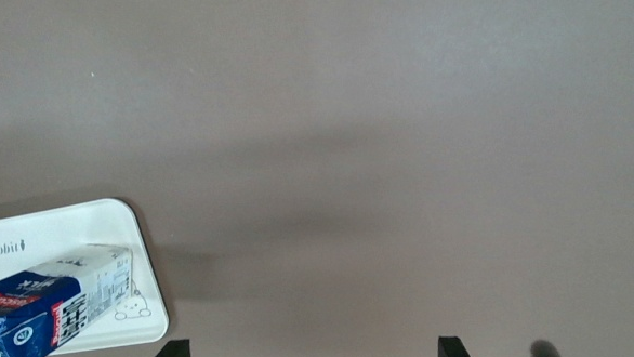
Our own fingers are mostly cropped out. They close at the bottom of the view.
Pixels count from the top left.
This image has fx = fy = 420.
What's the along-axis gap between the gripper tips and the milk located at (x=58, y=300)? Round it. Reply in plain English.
Looking down the gripper's axis, the fingertips are behind the milk located at (x=58, y=300) by 0.28 m.

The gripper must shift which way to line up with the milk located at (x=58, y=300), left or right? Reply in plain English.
Relative to the gripper, the milk located at (x=58, y=300) is on the left.

